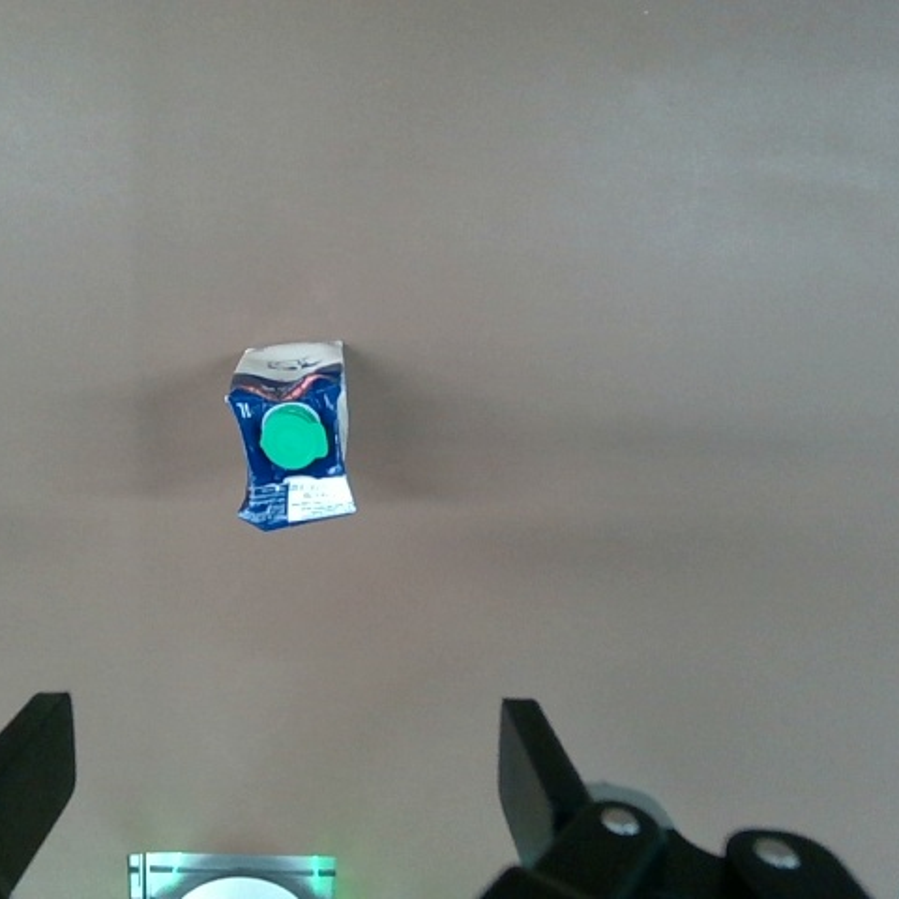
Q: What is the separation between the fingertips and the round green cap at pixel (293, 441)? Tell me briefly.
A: Right now, the round green cap at pixel (293, 441) is 9.0 in from the gripper tips.
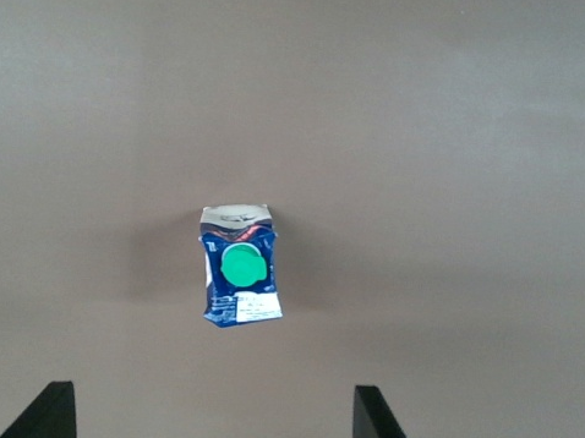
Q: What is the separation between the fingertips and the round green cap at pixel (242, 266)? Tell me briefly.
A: Right now, the round green cap at pixel (242, 266) is 8.5 in from the gripper tips.
